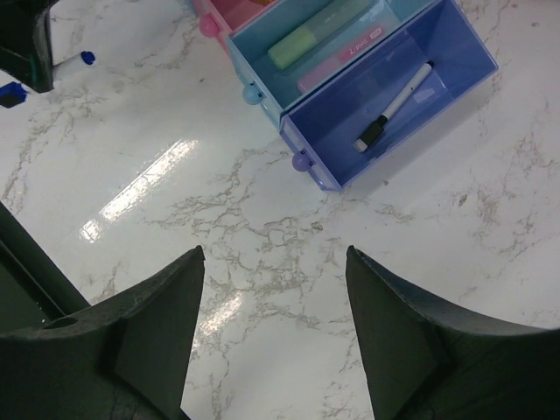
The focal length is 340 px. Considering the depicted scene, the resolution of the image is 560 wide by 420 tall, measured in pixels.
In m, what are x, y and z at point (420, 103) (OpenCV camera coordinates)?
(0.142, -0.107, 0.341)

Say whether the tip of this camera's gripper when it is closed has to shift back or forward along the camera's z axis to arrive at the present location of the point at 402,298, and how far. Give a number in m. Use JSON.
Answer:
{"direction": "back", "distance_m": 0.060}

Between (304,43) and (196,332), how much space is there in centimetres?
30.5

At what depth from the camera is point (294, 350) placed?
0.35 m

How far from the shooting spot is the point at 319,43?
0.33m

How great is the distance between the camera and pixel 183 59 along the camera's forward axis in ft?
1.13

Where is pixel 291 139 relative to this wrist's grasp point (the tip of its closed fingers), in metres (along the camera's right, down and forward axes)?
(0.013, -0.082, 0.148)

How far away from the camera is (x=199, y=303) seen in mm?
141

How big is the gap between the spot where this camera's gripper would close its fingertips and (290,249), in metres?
0.20

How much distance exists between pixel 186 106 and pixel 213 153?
0.06 meters

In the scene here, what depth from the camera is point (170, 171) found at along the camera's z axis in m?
0.35

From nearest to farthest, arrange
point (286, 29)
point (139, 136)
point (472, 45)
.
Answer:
1. point (472, 45)
2. point (286, 29)
3. point (139, 136)

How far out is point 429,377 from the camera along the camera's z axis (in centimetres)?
6.8

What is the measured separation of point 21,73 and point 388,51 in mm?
308

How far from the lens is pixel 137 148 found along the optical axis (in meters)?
0.35

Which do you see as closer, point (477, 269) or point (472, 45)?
point (472, 45)

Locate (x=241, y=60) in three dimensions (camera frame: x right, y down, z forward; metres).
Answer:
(-0.029, -0.118, 0.268)

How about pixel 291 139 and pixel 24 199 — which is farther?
pixel 24 199

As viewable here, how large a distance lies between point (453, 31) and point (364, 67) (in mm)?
77

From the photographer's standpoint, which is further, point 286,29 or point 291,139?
point 286,29

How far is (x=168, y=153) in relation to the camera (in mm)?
346

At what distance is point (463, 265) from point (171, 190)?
307mm

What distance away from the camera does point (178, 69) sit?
1.131ft

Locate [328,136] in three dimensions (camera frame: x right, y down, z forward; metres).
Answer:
(0.050, -0.074, 0.340)

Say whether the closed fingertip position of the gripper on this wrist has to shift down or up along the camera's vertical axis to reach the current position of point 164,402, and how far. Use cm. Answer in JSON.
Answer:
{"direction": "down", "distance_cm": 3.4}

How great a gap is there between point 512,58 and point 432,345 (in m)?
0.39

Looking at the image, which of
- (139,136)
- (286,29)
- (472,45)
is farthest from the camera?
(139,136)
